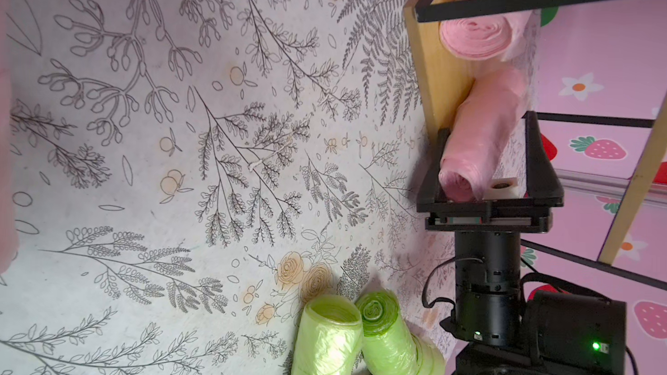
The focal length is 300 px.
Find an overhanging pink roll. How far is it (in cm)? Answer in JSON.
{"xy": [492, 107], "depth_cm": 29.9}
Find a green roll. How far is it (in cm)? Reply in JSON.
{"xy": [329, 331], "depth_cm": 24.1}
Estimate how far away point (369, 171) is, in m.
0.278
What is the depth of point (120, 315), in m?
0.163
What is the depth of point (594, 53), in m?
0.497
